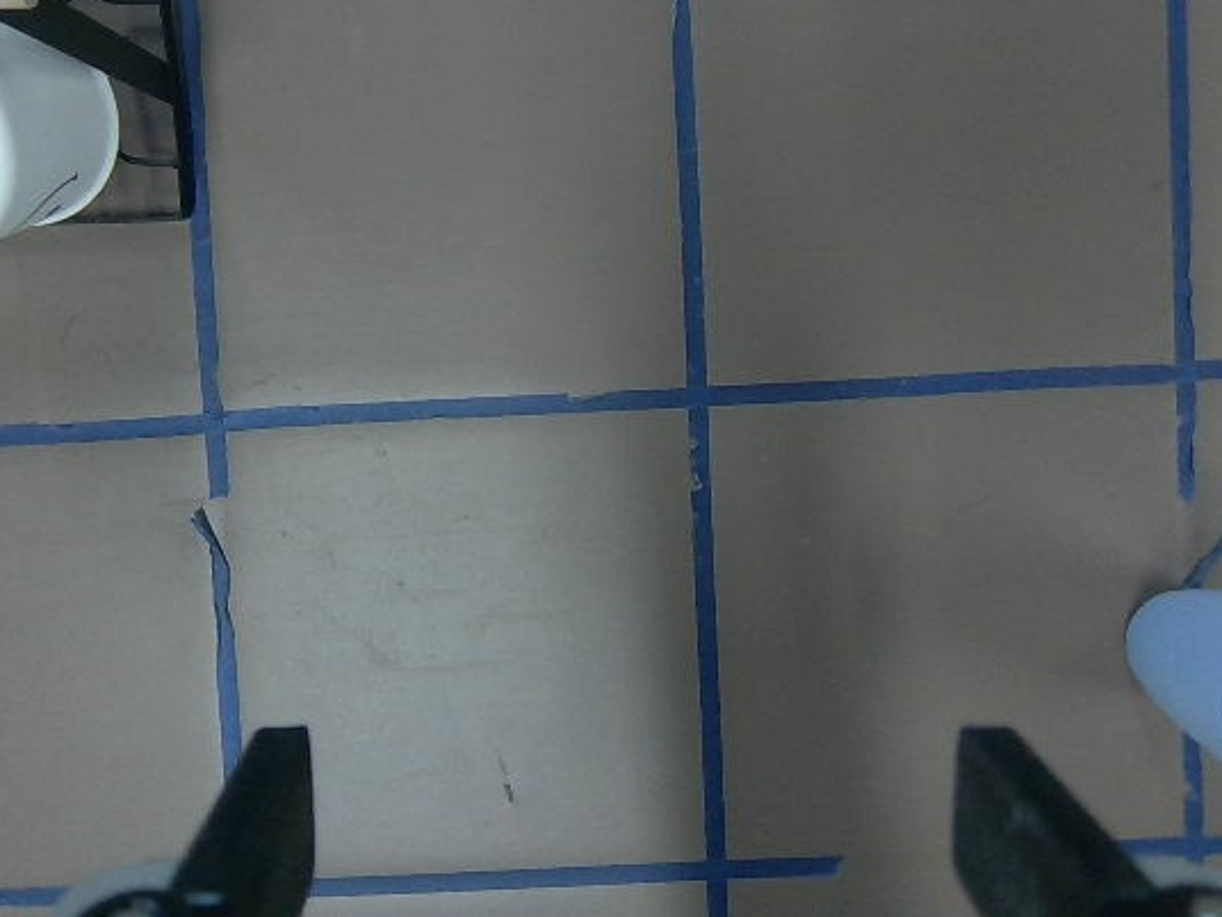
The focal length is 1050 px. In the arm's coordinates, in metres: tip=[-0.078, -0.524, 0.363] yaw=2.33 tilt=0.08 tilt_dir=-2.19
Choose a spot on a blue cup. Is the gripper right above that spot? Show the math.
Blue cup: pixel (1193, 642)
Where the gripper would land: (581, 469)
Gap right in the picture ≈ 0.266 m
Gap up in the picture ≈ -0.072 m
Picture right, in the arm's axes = (cos(yaw), sin(yaw)) = (cos(2.33), sin(2.33)) = (-0.688, 0.725)
Picture up, in the arm's axes = (-sin(yaw), cos(yaw)) = (-0.725, -0.688)
Move = gap right × picture right + gap up × picture up = 0.266 × (-0.688, 0.725) + (-0.072) × (-0.725, -0.688) = (-0.131, 0.242) m
Target = tip + move = (-0.078, -0.524) + (-0.131, 0.242) = (-0.209, -0.282) m
Length of the move = √((-0.131)² + 0.242²) = 0.275 m
Lined up (within 0.02 m)? 0.275 ≥ 0.02, so no
